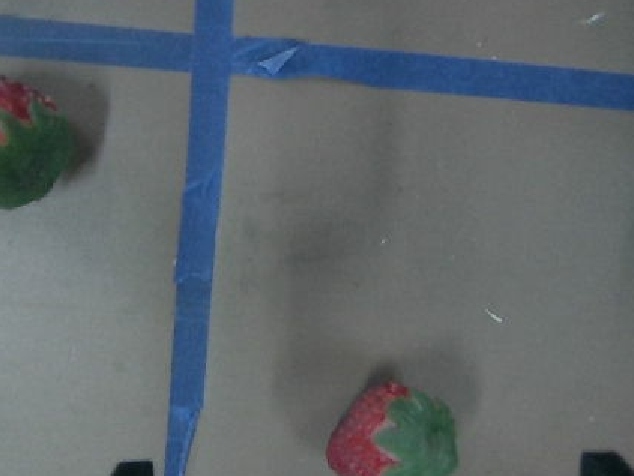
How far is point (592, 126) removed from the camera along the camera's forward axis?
19.6 cm

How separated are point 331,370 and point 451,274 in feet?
0.148

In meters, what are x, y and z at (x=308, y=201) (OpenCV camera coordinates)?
(-0.002, -0.010, 0.194)

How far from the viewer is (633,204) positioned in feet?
0.666

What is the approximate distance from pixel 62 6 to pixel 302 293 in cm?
10.0

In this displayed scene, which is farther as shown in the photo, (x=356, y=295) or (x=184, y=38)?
(x=356, y=295)

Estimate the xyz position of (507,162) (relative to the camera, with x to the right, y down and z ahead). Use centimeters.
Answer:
(5.3, -2.1, 19.6)

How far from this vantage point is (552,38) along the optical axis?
189mm

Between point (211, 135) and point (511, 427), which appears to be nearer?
point (211, 135)

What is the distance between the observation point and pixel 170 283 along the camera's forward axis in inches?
7.71

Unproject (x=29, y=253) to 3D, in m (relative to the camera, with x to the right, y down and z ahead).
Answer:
(-0.079, 0.004, 0.190)

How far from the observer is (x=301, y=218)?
7.67 inches

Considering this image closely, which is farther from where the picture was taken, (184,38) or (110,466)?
(110,466)

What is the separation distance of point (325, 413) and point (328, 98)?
0.093 m

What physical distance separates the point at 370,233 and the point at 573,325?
0.069 metres

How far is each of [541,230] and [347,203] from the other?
0.057 meters

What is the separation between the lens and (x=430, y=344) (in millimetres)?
208

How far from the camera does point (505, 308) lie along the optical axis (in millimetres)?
207

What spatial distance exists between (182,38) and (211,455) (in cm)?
12.1

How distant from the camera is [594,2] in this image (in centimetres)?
18.7

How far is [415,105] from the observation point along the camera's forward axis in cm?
19.0
